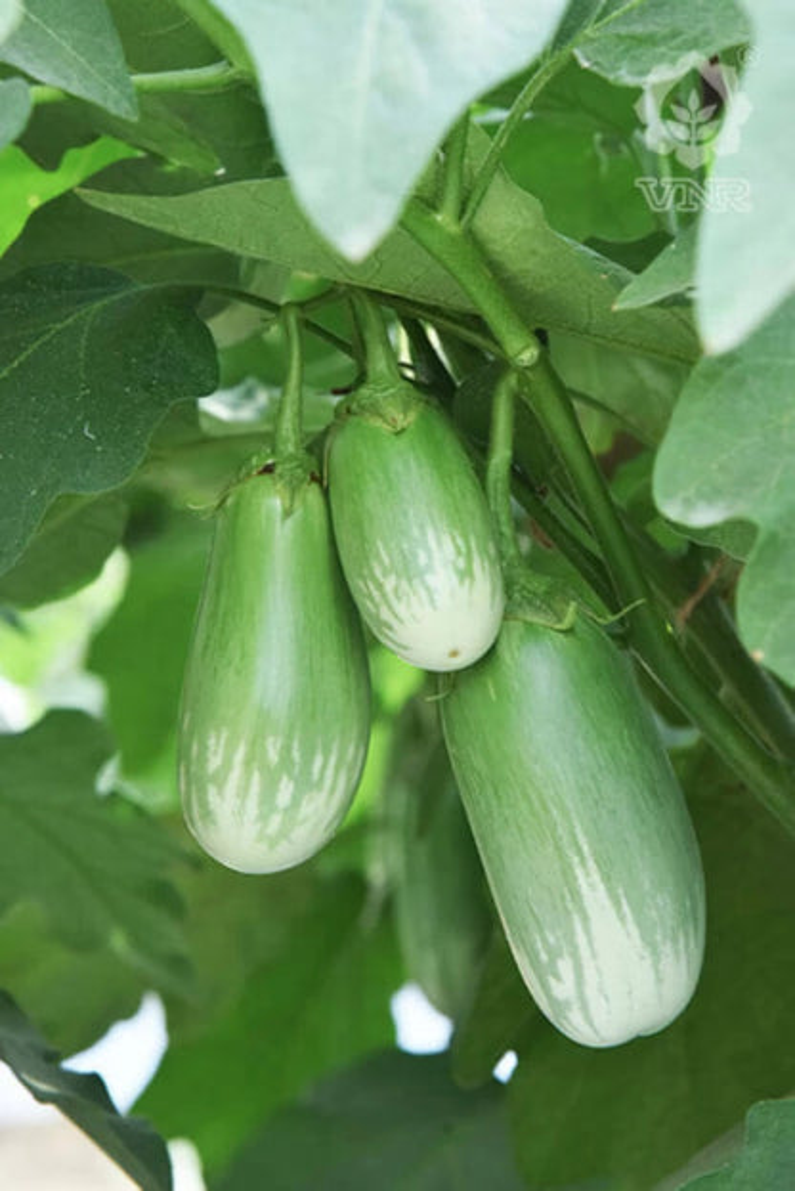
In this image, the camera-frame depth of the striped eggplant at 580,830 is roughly 801 mm.
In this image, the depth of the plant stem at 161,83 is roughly 829 mm.
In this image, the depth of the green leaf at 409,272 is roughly 841 mm.
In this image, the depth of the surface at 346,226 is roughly 602 mm.
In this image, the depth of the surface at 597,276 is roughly 833 mm.
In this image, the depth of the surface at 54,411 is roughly 884 mm.
